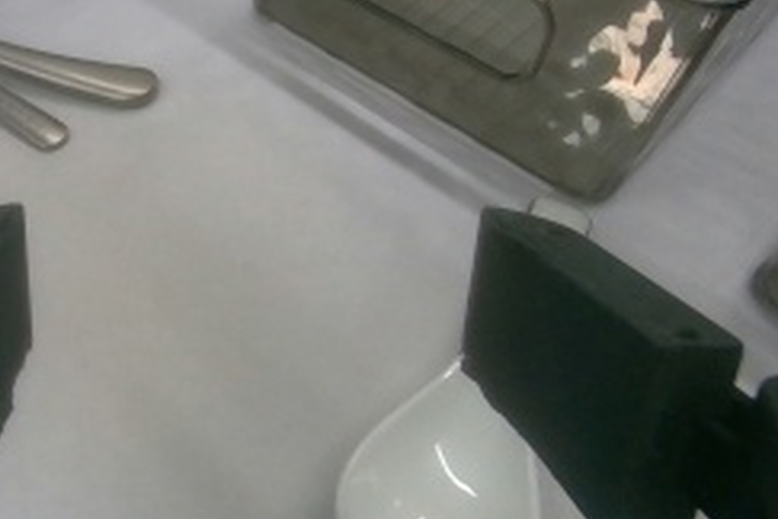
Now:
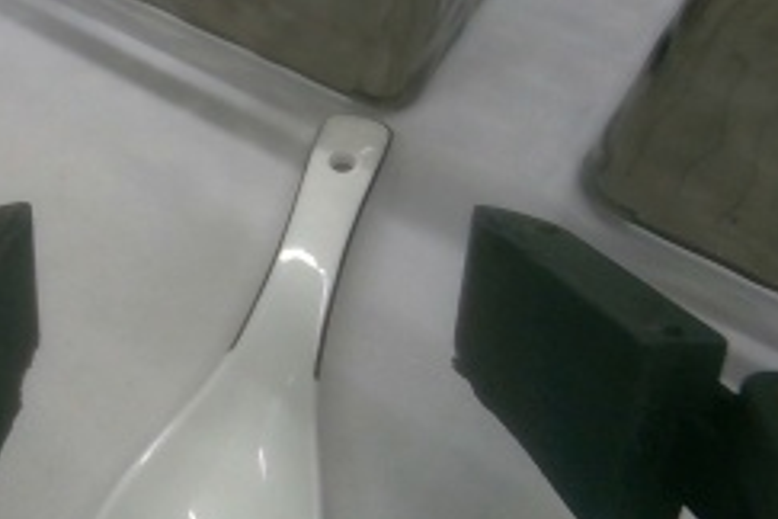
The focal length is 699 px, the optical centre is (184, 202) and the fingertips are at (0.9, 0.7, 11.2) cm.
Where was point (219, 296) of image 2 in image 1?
[439, 318]
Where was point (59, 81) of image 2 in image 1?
[302, 129]
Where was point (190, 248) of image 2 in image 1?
[413, 276]
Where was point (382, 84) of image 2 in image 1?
[583, 182]
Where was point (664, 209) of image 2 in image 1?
out of view
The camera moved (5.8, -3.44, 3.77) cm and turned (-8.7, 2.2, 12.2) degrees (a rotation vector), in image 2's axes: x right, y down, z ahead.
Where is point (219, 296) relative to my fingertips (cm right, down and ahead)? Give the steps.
In image 1: (439, 318)
Lens distortion: small
Corrected for the turn = (439, 318) rotated by (8.7, -2.2, -12.2) degrees = (414, 159)
Disparity in x = 414 - 219 = 195 px
Pixels from centre = 414 - 184 = 230 px
Depth = (focal length · move right - pixels from centre · move ahead) / disparity = (699 · 5.8 - 230 · 3.77) / 195 = (4054.2 - 867.1) / 195 = 3187.1 / 195 = 16.3 cm
Right of the camera = (x - centre x) · depth / focal length = (219 - 184) · 16.3 / 699 = 0.8 cm
Down from the camera = (y - centre y) · depth / focal length = (296 - 202) · 16.3 / 699 = 2.2 cm
Offset = (right, down, depth) - fingertips = (0.8, 2.2, 16.3) - (0.9, 0.7, 11.2) = (-0.1, 1.5, 5.1) cm
Would closing now pinch that exact spot? no
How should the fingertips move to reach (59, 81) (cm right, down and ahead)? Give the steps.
In image 1: (302, 129)
Lens distortion: small
Corrected for the turn = (302, 129) rotated by (8.7, -2.2, -12.2) degrees = (248, -1)
Disparity in x = 248 - 59 = 189 px
Pixels from centre = 248 - 184 = 64 px
Depth = (focal length · move right - pixels from centre · move ahead) / disparity = (699 · 5.8 - 64 · 3.77) / 189 = (4054.2 - 241.28) / 189 = 3812.92 / 189 = 20.2 cm
Right of the camera = (x - centre x) · depth / focal length = (59 - 184) · 20.2 / 699 = -3.6 cm
Down from the camera = (y - centre y) · depth / focal length = (81 - 202) · 20.2 / 699 = -3.5 cm
Offset = (right, down, depth) - fingertips = (-3.6, -3.5, 20.2) - (0.9, 0.7, 11.2) = (-4.5, -4.2, 9.0) cm
Would closing now pinch that exact spot? no
